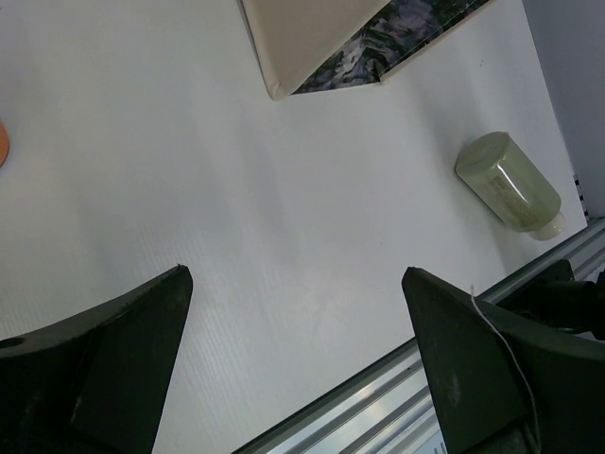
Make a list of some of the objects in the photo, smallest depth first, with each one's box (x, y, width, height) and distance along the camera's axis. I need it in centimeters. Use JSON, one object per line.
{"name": "orange round object", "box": [0, 123, 9, 43], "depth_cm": 22.9}
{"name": "beige fabric box", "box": [242, 0, 250, 99], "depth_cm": 30.1}
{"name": "green plastic bottle", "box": [456, 132, 109, 108], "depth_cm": 41.3}

